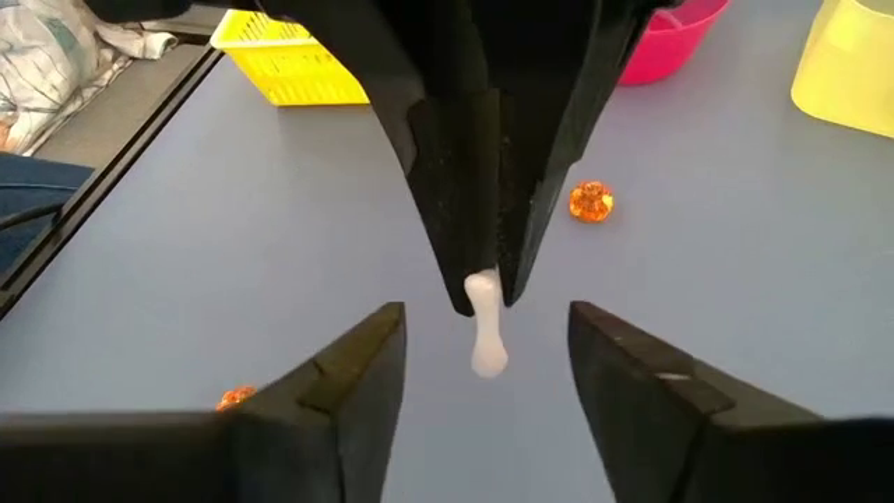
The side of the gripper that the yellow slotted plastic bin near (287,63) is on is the left.
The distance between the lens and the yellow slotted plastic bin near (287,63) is 27cm.
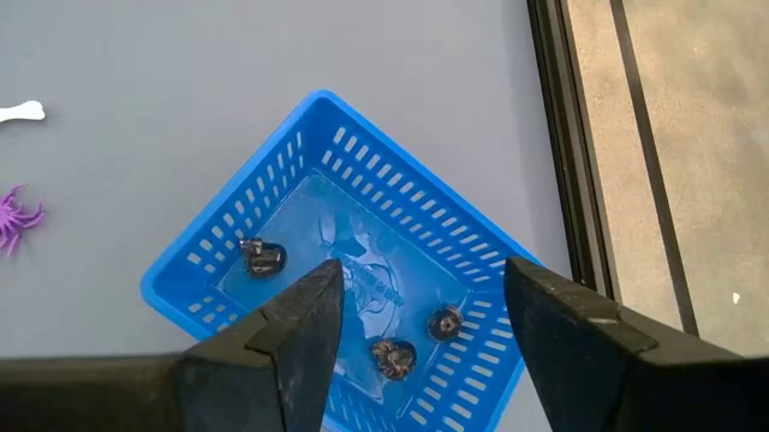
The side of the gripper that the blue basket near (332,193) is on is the left.
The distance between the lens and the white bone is 18cm.
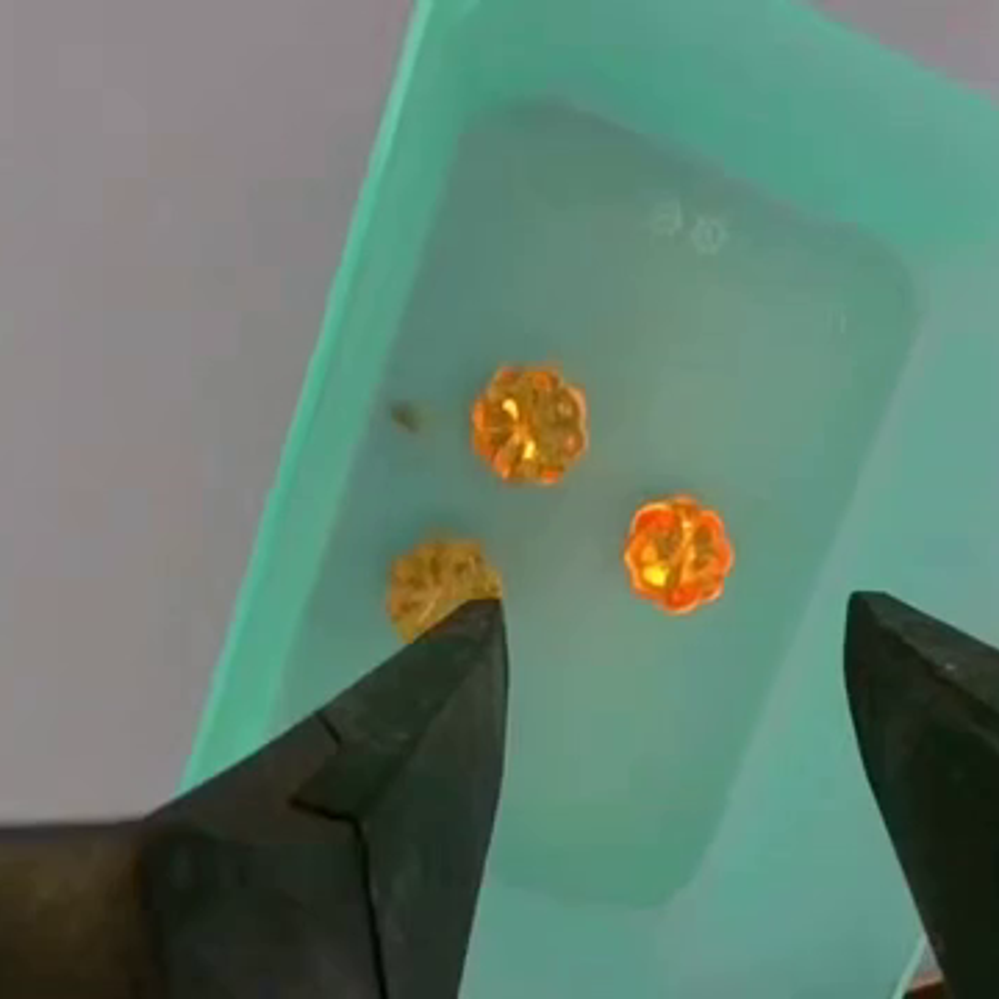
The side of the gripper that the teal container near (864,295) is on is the right.
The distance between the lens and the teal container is 19cm.
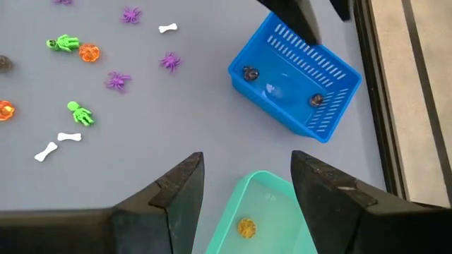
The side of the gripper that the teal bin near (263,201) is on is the right.
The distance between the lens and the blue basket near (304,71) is 35cm.
